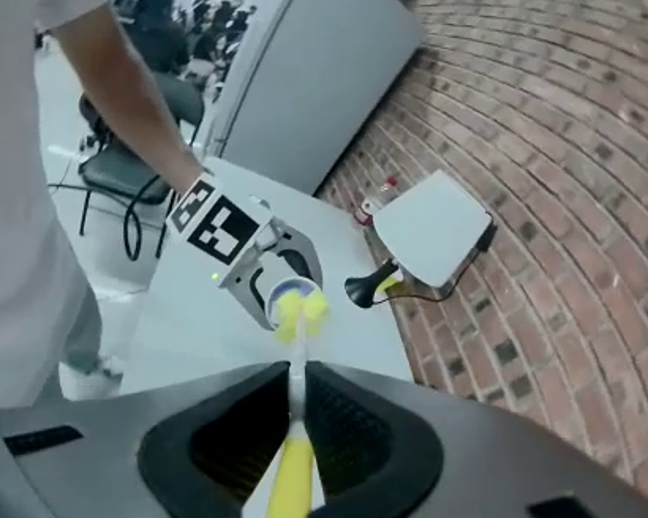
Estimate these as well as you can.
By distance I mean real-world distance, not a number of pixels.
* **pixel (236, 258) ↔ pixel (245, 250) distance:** 12 mm
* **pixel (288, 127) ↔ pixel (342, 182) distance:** 361 mm
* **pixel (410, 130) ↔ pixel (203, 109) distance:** 922 mm
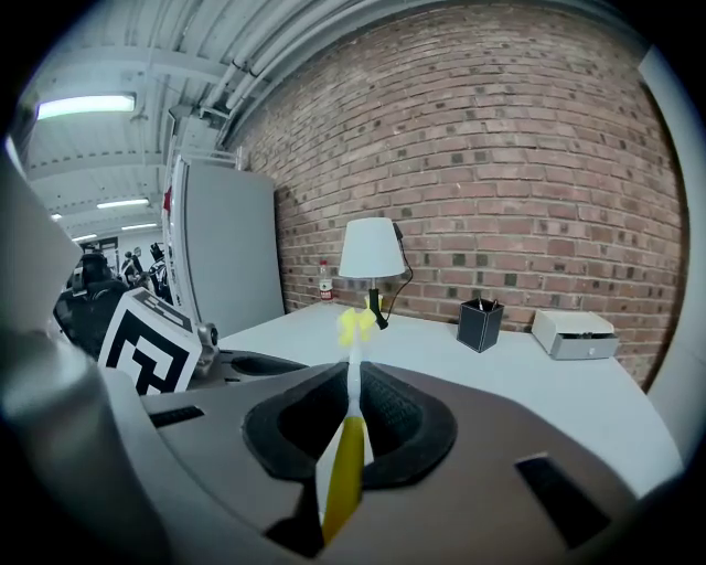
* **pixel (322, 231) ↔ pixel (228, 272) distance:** 523 mm
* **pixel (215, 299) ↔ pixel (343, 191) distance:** 800 mm
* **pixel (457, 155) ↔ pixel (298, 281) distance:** 994 mm
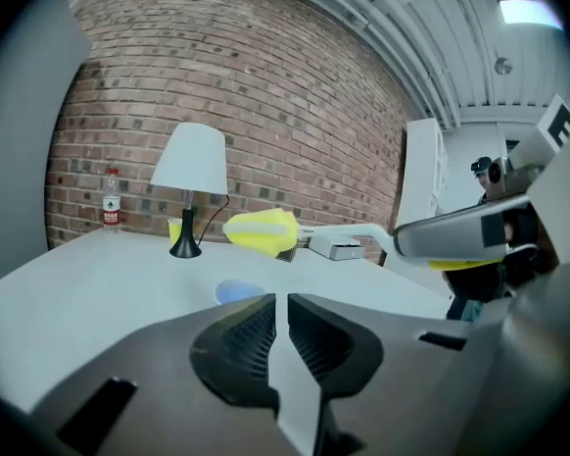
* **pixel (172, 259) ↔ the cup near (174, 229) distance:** 122 mm
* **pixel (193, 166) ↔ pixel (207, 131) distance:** 96 mm
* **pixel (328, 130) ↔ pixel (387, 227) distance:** 959 mm
